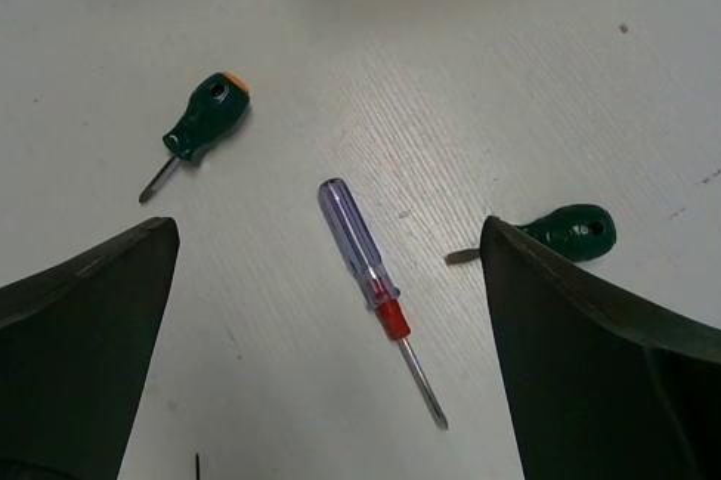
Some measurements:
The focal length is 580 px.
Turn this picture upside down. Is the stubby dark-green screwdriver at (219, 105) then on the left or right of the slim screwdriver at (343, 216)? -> right
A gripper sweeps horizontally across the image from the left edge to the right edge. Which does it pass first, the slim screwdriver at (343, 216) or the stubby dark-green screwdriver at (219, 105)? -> the stubby dark-green screwdriver
